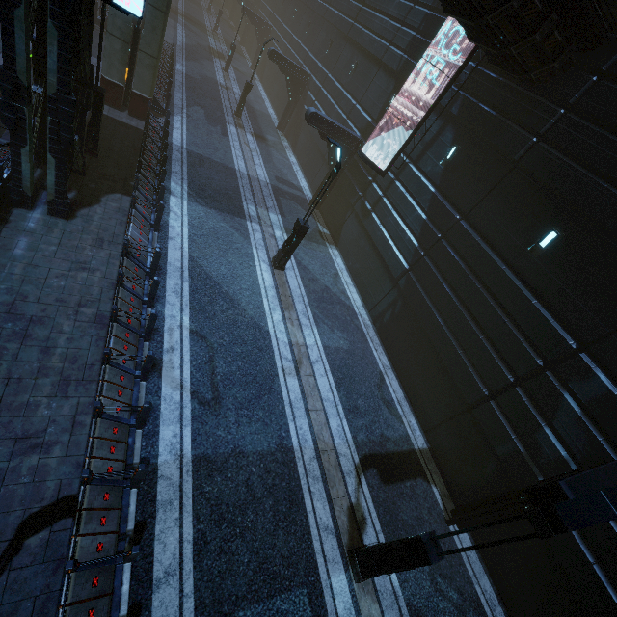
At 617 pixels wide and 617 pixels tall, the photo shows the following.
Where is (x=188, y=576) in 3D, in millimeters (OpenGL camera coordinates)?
(-2293, -5130, -5895)

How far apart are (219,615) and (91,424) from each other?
439 centimetres

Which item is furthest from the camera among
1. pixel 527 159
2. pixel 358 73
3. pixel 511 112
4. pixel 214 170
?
pixel 358 73

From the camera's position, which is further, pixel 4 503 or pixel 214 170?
pixel 214 170

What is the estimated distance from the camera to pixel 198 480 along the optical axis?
700cm

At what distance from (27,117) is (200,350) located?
7.14m

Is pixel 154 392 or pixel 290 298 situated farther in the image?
pixel 290 298

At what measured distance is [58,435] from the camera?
246 inches

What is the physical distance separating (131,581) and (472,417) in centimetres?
1015

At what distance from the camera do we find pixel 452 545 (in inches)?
369

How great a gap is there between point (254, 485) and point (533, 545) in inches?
315

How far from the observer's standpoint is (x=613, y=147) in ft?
27.5

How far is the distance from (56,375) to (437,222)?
13.4 meters

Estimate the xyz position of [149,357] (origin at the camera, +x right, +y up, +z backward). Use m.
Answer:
(-3.60, -1.10, -7.00)

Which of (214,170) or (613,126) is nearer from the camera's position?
(613,126)

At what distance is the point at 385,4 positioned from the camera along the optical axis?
59.4 feet

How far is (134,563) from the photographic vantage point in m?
5.64

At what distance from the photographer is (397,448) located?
1073 cm

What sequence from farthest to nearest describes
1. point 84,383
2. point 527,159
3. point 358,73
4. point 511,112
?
1. point 358,73
2. point 511,112
3. point 527,159
4. point 84,383

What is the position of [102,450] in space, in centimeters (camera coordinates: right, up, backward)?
(-396, -273, -593)

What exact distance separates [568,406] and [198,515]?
31.7 feet

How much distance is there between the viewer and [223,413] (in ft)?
27.3

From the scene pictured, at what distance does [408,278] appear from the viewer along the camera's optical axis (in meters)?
13.5
